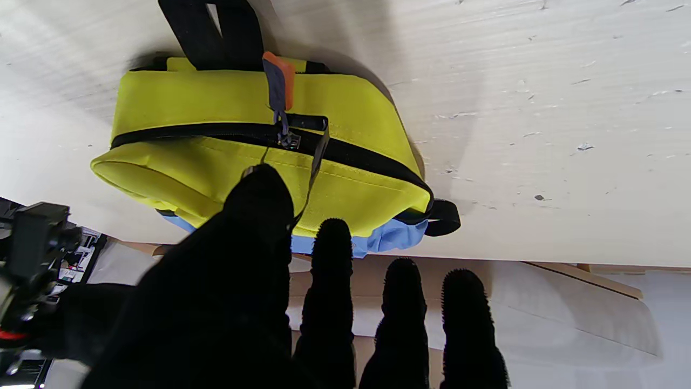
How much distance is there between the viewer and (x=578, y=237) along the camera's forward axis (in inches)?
16.30

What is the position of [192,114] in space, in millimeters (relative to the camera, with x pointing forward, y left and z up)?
(199, 94, 58)

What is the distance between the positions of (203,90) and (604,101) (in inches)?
10.95

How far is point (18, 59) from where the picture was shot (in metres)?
0.25

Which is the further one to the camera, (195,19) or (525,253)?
(525,253)

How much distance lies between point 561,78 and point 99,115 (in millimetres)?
426

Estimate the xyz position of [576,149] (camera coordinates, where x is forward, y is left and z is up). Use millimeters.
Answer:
(253, -214, 44)

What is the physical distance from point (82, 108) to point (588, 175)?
52.2 centimetres

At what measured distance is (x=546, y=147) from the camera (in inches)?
10.09

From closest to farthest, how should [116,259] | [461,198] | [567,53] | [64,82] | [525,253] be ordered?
[567,53] → [64,82] → [461,198] → [525,253] → [116,259]

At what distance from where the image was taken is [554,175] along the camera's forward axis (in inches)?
11.53

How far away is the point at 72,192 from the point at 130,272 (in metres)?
0.47

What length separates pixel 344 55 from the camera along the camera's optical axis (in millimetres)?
203

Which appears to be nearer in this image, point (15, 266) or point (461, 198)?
point (15, 266)

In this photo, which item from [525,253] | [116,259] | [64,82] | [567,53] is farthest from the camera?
[116,259]

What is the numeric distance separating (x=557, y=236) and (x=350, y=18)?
429 mm

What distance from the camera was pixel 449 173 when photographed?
1.043 feet

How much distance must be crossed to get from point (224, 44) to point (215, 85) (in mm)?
26

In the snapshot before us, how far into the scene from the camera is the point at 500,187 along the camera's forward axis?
12.89 inches

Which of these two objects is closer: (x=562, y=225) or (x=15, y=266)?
(x=15, y=266)

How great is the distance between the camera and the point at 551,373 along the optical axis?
50.5 cm

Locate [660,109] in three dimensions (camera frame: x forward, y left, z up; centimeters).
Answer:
(20.3, -23.3, 6.4)

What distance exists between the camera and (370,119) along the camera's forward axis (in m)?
0.20
